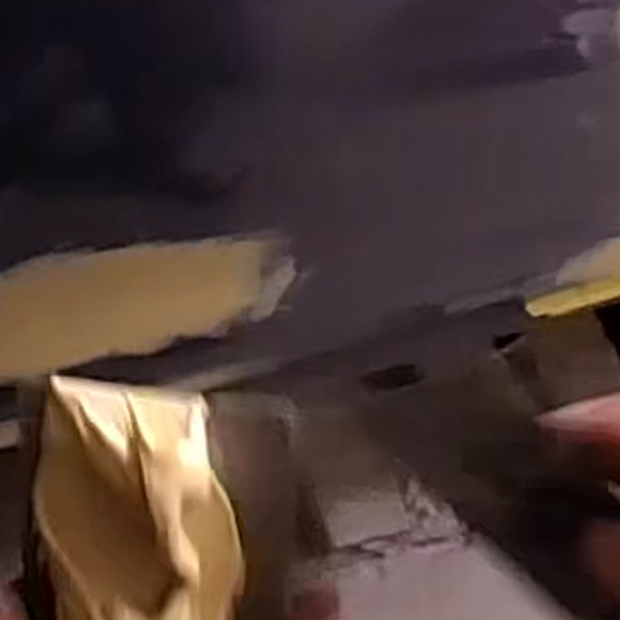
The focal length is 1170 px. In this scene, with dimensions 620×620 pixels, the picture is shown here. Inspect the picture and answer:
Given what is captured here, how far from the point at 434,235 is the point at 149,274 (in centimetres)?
71.1

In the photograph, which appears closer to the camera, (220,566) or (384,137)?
(220,566)

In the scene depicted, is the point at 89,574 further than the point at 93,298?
No

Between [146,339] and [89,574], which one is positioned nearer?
[89,574]

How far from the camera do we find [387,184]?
146.9 centimetres

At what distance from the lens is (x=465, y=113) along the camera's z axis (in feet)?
4.684

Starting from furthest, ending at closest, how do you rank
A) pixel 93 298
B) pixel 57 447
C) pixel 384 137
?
pixel 384 137, pixel 93 298, pixel 57 447

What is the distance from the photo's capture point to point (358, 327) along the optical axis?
153.7 cm

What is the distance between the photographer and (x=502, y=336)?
152.2cm

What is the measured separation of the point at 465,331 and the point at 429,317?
49mm

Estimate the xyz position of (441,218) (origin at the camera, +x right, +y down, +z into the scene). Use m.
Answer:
(0.164, -0.116, 1.482)

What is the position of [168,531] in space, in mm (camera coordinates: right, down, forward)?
(-35, 55, 290)

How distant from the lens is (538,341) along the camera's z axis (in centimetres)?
152.4

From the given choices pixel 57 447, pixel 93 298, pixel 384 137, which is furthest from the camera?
pixel 384 137

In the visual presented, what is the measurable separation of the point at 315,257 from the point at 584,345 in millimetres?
369

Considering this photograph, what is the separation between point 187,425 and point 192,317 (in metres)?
0.569

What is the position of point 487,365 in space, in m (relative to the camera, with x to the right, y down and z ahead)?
(0.229, 0.072, 1.537)

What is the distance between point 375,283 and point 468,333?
0.135m

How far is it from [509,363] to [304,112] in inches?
16.52

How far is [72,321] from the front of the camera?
0.836 metres

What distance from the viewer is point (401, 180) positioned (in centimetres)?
146.5

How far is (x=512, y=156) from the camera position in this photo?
1440mm

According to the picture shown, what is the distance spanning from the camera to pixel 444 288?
1.505m
